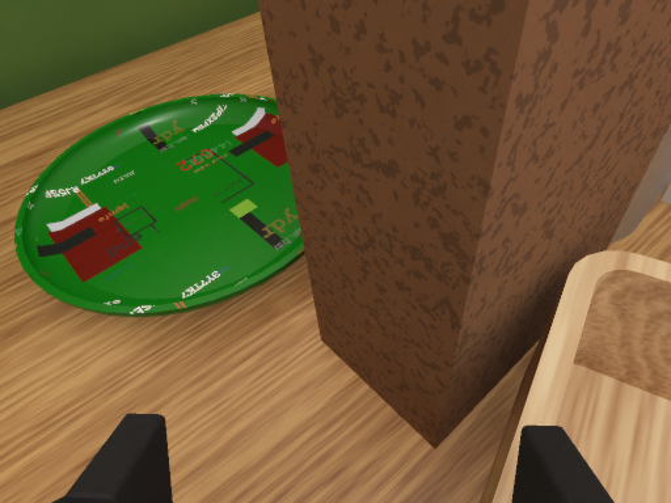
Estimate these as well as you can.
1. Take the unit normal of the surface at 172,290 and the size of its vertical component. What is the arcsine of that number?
Approx. 90 degrees.
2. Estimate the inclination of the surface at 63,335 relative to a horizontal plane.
Approx. 0 degrees.
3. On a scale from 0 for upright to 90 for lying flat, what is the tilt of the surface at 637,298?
Approx. 0 degrees.
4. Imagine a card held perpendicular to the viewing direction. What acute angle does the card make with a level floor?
Approx. 42 degrees.
